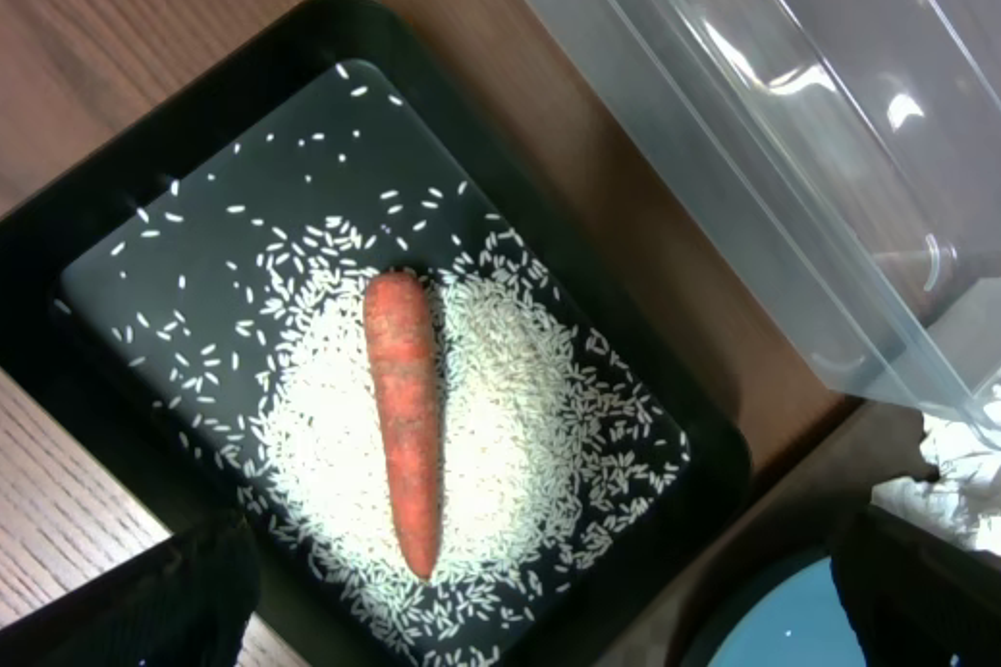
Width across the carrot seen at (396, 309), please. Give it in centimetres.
2.4
